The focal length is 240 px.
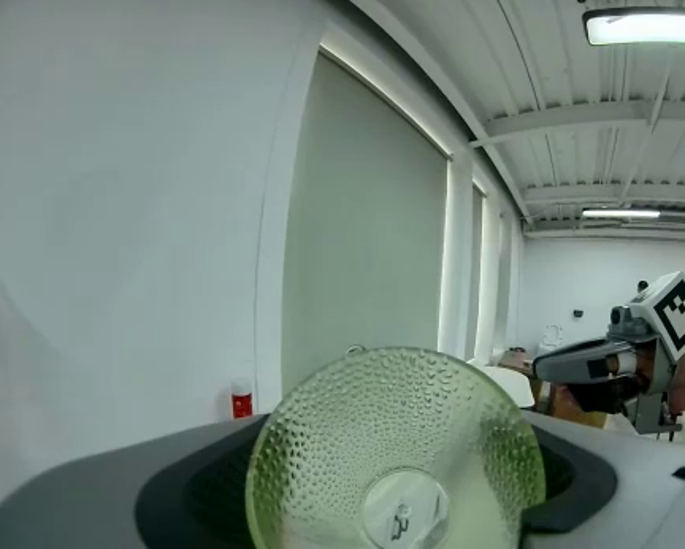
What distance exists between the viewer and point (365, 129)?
1307 millimetres

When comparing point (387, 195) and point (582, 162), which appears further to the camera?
point (582, 162)

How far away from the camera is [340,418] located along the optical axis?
0.086 metres

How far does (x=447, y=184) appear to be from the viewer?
6.463ft

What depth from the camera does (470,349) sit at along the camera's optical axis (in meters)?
2.186

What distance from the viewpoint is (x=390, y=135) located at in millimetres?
1452

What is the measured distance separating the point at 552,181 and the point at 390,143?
2.563m

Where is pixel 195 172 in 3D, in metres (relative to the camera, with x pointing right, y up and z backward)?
(-0.446, 0.307, -0.673)

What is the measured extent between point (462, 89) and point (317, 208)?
157.7cm

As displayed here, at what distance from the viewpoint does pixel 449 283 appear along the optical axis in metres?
1.898

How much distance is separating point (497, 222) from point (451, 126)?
1.363 m

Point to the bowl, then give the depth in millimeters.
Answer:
[397,489], 81 millimeters

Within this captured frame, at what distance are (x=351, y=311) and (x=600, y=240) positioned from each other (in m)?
4.236

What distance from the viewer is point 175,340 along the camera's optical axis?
2.069 feet

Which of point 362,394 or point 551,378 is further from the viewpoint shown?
point 551,378

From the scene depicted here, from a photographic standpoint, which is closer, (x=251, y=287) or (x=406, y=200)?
(x=251, y=287)

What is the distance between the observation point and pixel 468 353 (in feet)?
7.122

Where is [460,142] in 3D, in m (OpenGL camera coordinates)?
(0.966, 1.180, -1.786)
